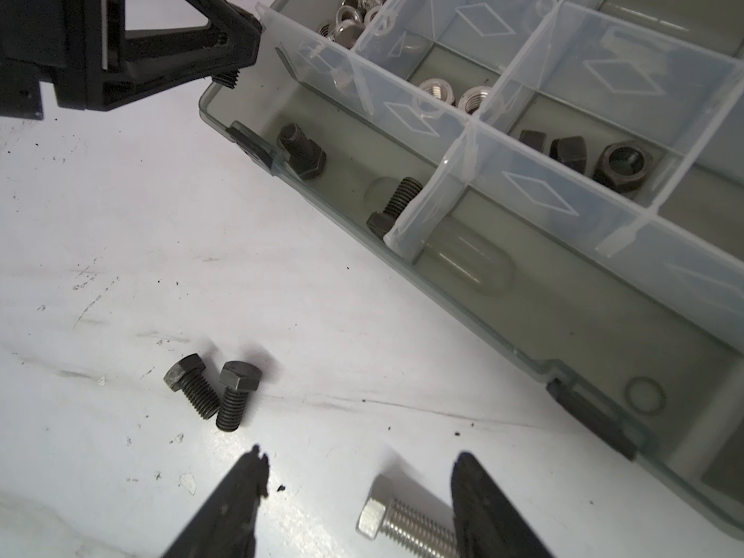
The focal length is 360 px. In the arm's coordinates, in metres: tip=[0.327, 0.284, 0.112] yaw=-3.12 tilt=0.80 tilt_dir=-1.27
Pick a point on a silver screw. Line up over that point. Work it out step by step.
Silver screw: pixel (409, 525)
Going straight down, the gripper lands at: (402, 427)
Gap right in the picture ≈ 0.003 m
Gap up in the picture ≈ -0.037 m
Picture right, in the arm's axes = (cos(yaw), sin(yaw)) = (cos(-3.12), sin(-3.12)) = (-1.000, -0.022)
Picture up, in the arm's axes = (-sin(yaw), cos(yaw)) = (0.022, -1.000)
Move = gap right * picture right + gap up * picture up = 0.003 * (-1.000, -0.022) + (-0.037) * (0.022, -1.000) = (-0.004, 0.037) m
New position = tip + move = (0.327, 0.284) + (-0.004, 0.037) = (0.323, 0.321) m
Length of the move = sqrt((-0.004)^2 + 0.037^2) = 0.037 m
Lined up before moving (within 0.02 m)? 0.037 >= 0.02, so no
